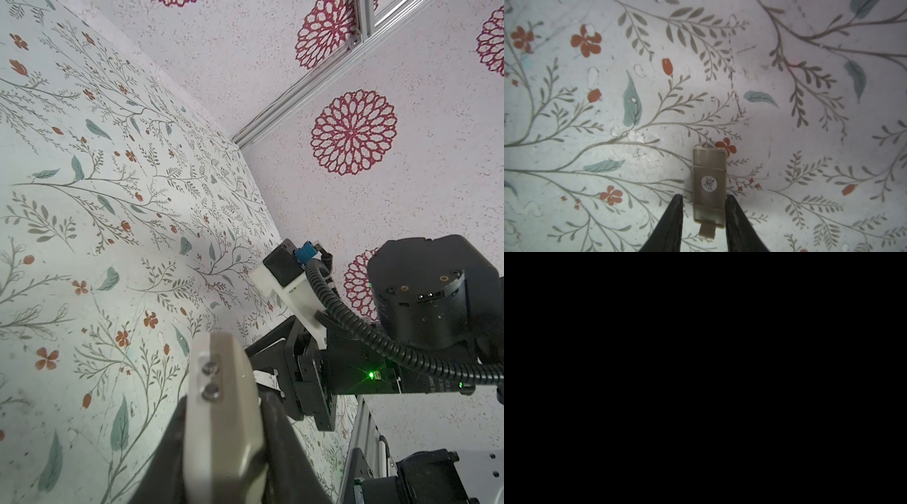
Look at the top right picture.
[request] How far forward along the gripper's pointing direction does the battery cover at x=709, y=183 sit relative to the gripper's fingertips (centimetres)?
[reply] 0.6 centimetres
